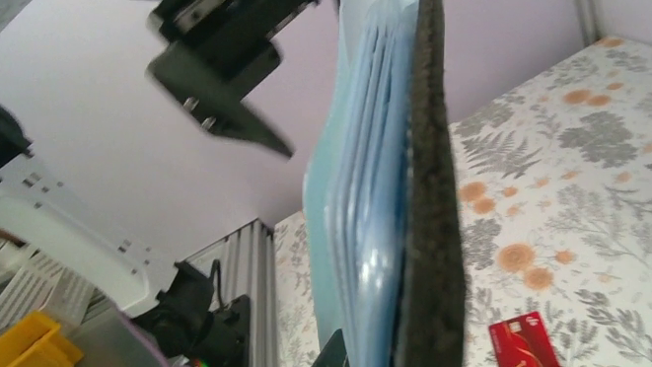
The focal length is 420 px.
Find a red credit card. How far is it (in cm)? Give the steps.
Location: (527, 360)
Edge pixels: (498, 365), (553, 350)
Apparent size = sqrt((553 - 498)^2 + (365 - 350)^2) = 57 px
Physical size: about 5.3 cm
Depth = focal length * physical size / apparent size = 420 * 5.3 / 57 = 39.1 cm
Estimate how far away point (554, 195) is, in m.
0.53
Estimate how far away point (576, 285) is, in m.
0.43
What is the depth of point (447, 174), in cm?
7.2
